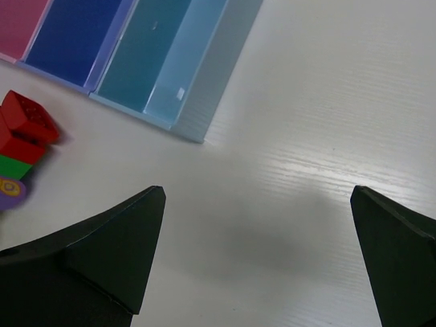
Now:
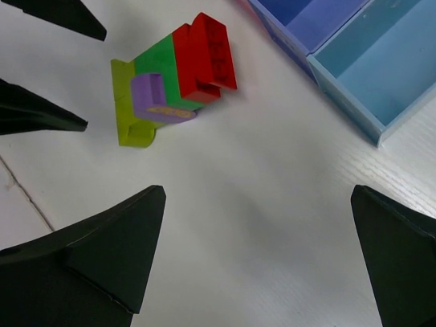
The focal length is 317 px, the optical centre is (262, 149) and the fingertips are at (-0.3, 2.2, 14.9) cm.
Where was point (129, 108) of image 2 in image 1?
out of view
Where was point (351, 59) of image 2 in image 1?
[148, 83]
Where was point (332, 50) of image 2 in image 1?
[118, 82]
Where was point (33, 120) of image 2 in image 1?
out of view
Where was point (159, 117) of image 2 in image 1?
out of view
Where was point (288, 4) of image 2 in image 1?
[73, 58]
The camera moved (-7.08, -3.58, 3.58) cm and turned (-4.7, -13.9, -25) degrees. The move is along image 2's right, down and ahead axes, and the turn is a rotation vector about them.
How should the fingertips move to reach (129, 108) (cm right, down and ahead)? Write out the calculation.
Same point in image 1: out of view, so can't triangulate
Depth ≈ 31.0 cm
Right of the camera = (x − centre x) × depth / focal length = (129 − 262) × 31.0 / 317 = -13.0 cm
Down from the camera = (y − centre y) × depth / focal length = (108 − 149) × 31.0 / 317 = -4.0 cm
Offset = (right, down, depth) − fingertips = (-13.0, -4.0, 31.0) − (-0.3, 2.2, 14.9) = (-12.7, -6.2, 16.1) cm
Between the fingers? no
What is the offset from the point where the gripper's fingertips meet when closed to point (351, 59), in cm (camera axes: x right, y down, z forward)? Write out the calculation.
Same point in image 1: (148, 83)
Lens distortion: small
Without the rotation = (148, 83) rotated by (4.7, 13.9, 25) degrees = (268, 34)
Disparity in x = 268 − 351 = -83 px
Pixels from centre = 268 − 262 = 6 px
Depth = (focal length × move right − pixels from centre × move ahead) / disparity = (317 × (-7.08) − 6 × 3.58) / (-83) = (-2244.36 − 21.48) / (-83) = -2265.84 / (-83) = 27.3 cm
Right of the camera = (x − centre x) × depth / focal length = (351 − 262) × 27.3 / 317 = 7.7 cm
Down from the camera = (y − centre y) × depth / focal length = (59 − 149) × 27.3 / 317 = -7.8 cm
Offset = (right, down, depth) − fingertips = (7.7, -7.8, 27.3) − (-0.3, 2.2, 14.9) = (8.0, -10.0, 12.4) cm
Between the fingers? no
